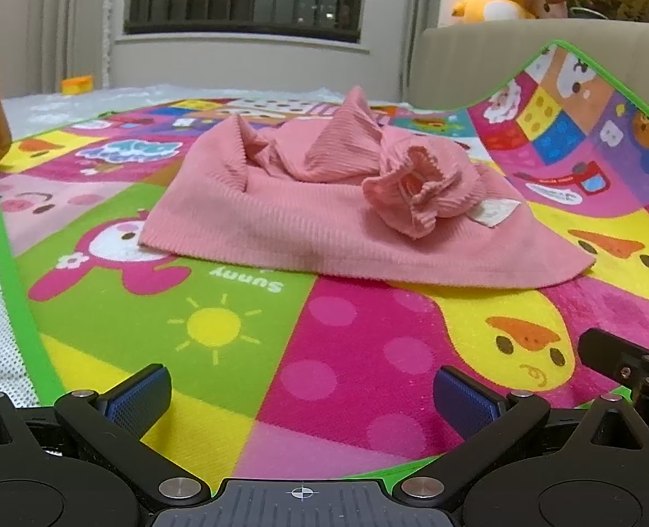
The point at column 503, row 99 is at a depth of 81 cm.
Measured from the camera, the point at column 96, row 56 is 187 cm away.
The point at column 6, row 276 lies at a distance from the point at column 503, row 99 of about 94 cm.
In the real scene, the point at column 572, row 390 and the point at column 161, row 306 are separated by 22 cm, point to point.
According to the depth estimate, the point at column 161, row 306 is 19 cm from the camera.
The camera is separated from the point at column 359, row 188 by 31 cm.
